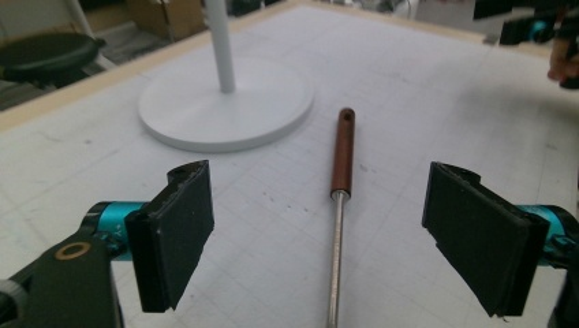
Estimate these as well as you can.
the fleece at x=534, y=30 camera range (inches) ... No fleece in view
steel shaft visible ... Yes
